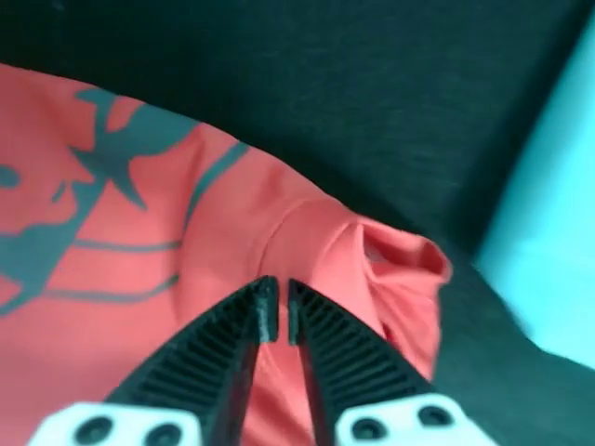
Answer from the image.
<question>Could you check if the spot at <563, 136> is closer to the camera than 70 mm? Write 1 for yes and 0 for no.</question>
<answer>0</answer>
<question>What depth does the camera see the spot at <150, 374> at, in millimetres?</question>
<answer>The spot at <150, 374> sits about 87 mm away.</answer>
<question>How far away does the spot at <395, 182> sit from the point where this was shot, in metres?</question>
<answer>About 0.180 m.</answer>
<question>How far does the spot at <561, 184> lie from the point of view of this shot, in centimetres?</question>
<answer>Close to 16.0 cm.</answer>
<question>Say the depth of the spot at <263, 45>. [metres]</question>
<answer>Close to 0.169 m.</answer>
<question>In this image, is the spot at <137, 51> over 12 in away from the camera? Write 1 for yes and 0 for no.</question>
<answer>0</answer>
